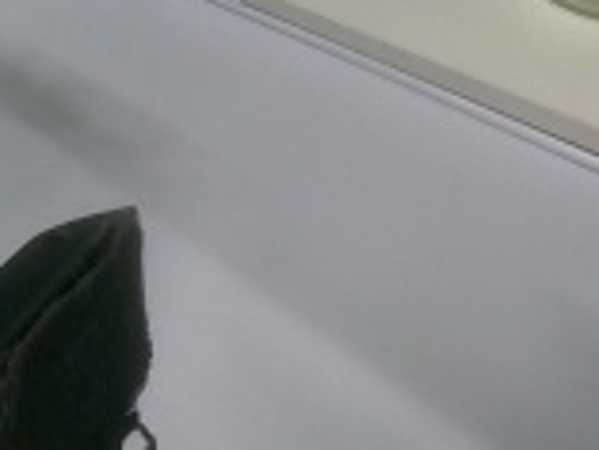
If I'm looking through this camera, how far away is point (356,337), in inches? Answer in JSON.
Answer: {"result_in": 7.9}
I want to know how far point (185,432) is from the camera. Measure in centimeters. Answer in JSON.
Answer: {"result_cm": 19.3}
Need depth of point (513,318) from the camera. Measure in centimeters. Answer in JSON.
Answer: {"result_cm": 19.5}
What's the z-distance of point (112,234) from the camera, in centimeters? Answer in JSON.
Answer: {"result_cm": 8.7}
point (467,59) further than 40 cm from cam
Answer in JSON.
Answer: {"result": false}
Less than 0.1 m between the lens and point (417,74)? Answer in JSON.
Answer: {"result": false}
